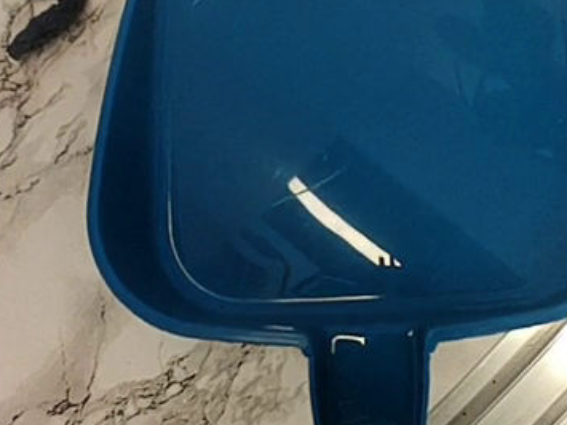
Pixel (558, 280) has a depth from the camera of 10 centimeters.
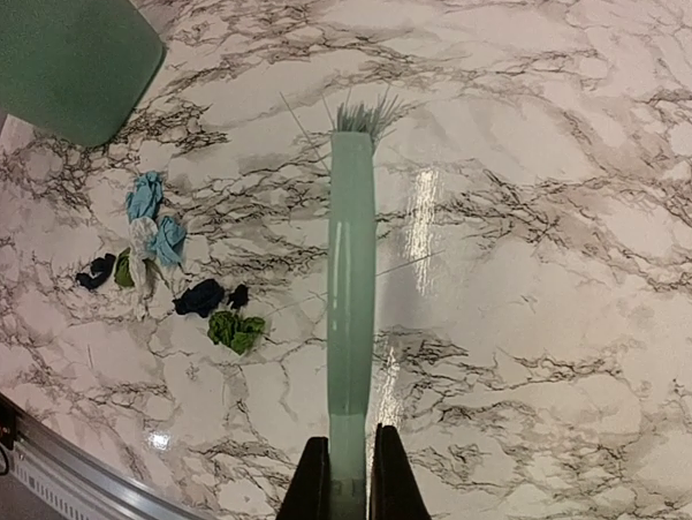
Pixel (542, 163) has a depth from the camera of 32 centimeters.
